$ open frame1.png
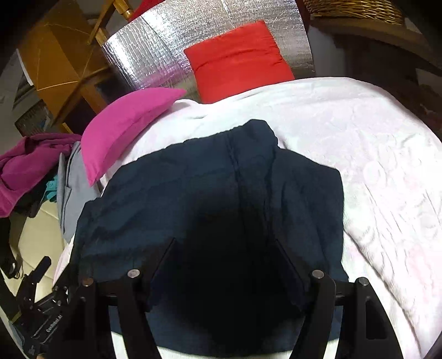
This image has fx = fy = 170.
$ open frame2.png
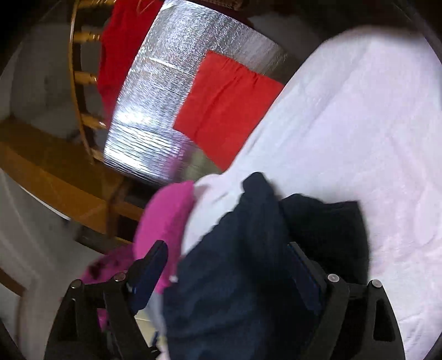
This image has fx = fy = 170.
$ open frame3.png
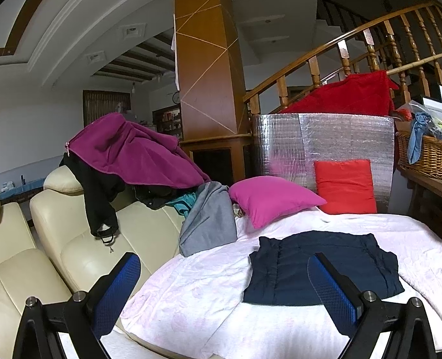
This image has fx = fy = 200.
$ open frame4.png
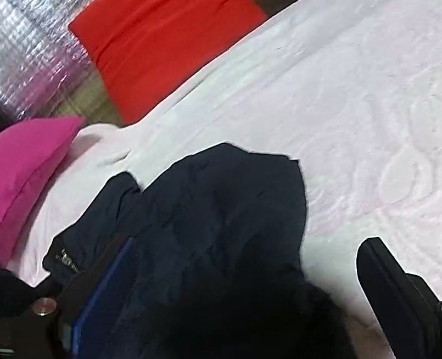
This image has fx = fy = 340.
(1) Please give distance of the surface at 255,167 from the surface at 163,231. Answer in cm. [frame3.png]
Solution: Approximately 83.8 centimeters
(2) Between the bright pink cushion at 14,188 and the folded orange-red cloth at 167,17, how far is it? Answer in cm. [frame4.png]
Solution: Approximately 46.3 centimeters
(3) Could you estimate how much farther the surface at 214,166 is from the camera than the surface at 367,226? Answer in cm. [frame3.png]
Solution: Approximately 52.3 centimeters
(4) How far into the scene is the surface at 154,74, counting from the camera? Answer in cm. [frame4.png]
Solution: Approximately 66.0 centimeters
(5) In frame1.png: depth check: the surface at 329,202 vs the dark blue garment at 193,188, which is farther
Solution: The dark blue garment at 193,188
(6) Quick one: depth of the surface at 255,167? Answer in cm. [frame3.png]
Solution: Approximately 137.2 centimeters
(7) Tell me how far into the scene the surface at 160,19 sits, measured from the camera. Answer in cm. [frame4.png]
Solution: Approximately 66.4 centimeters
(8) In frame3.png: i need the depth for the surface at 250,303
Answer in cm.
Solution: Approximately 43.6 centimeters
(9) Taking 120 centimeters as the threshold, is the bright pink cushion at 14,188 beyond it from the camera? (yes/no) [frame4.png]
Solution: No
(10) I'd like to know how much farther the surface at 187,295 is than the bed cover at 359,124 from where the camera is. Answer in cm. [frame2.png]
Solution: Approximately 10.4 centimeters
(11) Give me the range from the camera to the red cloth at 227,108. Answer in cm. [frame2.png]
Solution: Approximately 53.7 centimeters
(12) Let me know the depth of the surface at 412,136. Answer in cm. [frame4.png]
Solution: Approximately 23.3 centimeters
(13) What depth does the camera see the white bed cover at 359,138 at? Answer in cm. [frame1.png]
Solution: Approximately 21.3 centimeters
